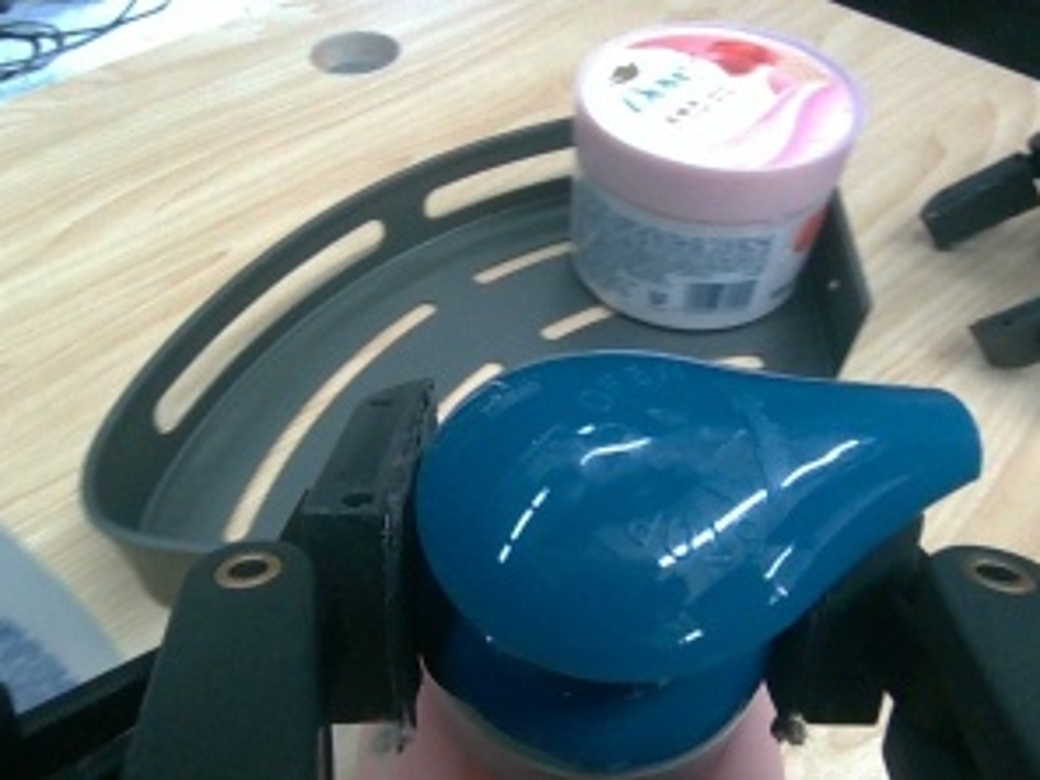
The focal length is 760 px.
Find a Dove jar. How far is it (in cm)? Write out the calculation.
Location: (716, 106)
Edge pixels: (580, 172), (839, 181)
Apparent span = √((839 − 580)² + (181 − 172)²) = 259 px
Physical span ≈ 8.5 cm
Distance = focal length × physical span / apparent span = 760 × 8.5 / 259 = 24.9 cm
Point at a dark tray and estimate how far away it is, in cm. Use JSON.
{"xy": [292, 365], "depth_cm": 27.4}
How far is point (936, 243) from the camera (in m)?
0.313
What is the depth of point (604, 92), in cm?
25.8
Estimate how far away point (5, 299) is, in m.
0.302
